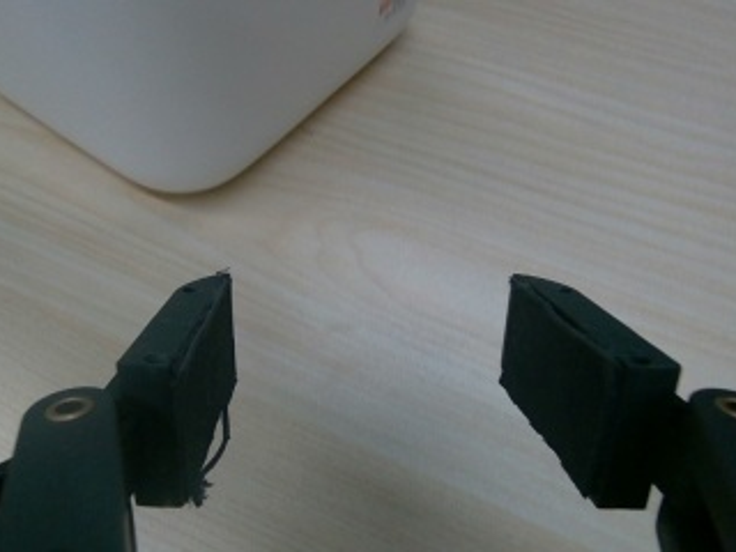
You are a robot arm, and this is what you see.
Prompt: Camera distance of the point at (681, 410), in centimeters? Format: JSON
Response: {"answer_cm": 7.2}

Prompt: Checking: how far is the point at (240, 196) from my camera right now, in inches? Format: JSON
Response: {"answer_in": 7.4}

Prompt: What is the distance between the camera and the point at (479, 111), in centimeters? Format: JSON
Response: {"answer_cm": 22.5}

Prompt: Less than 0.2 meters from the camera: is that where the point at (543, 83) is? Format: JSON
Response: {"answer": false}

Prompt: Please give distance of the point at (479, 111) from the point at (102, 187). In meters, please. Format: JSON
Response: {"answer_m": 0.161}

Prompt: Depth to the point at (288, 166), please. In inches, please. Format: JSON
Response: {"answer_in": 7.8}

